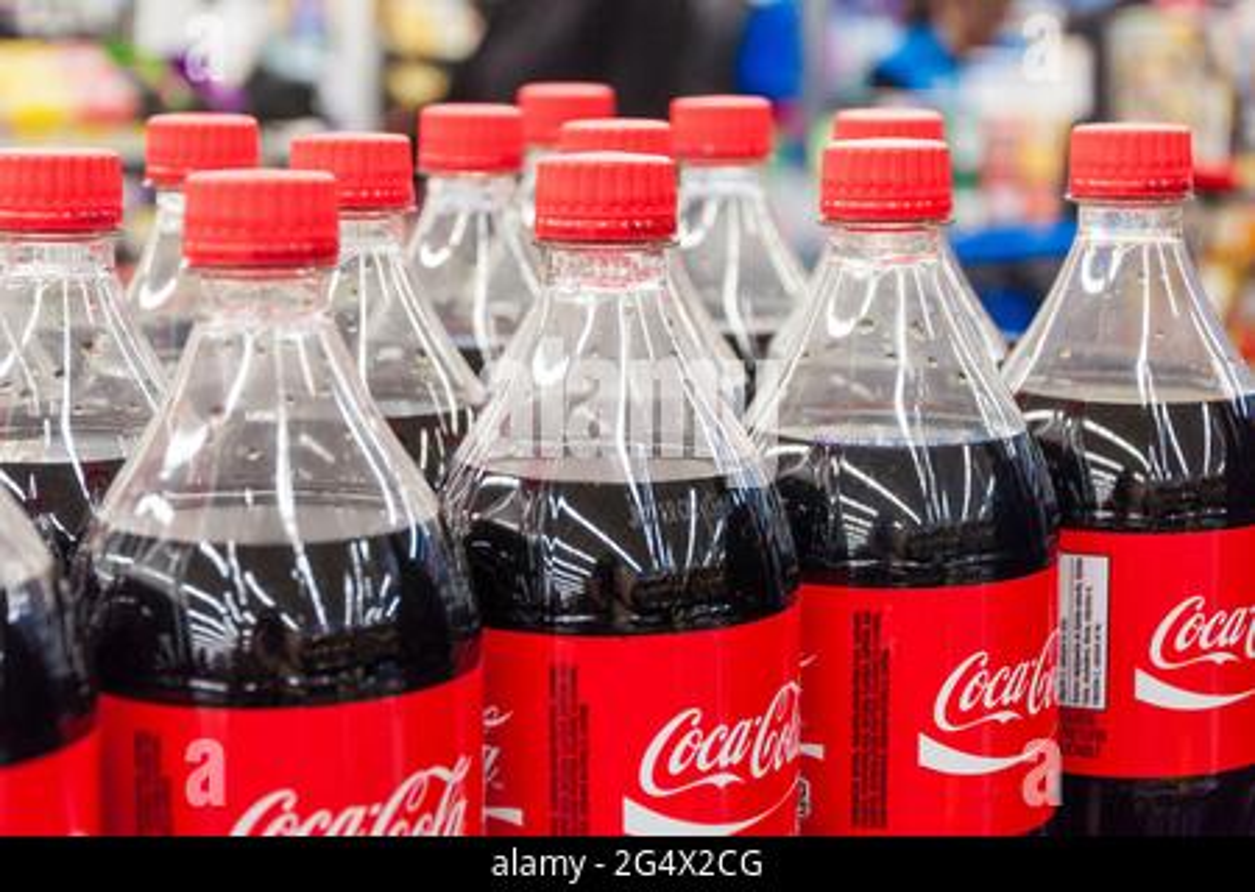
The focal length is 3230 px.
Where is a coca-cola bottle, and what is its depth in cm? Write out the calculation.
Location: (910, 531)
Opposite edges: (871, 140), (944, 832)
Apparent size = sqrt((944 - 871)^2 + (832 - 140)^2) = 696 px
Physical size ≈ 15.7 cm
Distance = focal length * physical size / apparent size = 3230 * 15.7 / 696 = 72.9 cm
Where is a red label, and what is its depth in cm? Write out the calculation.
Location: (299, 767)
Opposite edges: (104, 773), (481, 762)
Apparent size = sqrt((481 - 104)^2 + (773 - 762)^2) = 377 px
Physical size ≈ 7.2 cm
Distance = focal length * physical size / apparent size = 3230 * 7.2 / 377 = 61.7 cm
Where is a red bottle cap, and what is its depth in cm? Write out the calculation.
Location: (260, 218)
Opposite edges: (188, 218), (338, 221)
Apparent size = sqrt((338 - 188)^2 + (221 - 218)^2) = 150 px
Physical size ≈ 2.8 cm
Distance = focal length * physical size / apparent size = 3230 * 2.8 / 150 = 60.3 cm
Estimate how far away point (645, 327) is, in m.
0.714
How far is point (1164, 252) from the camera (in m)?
0.814
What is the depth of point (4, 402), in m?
0.740
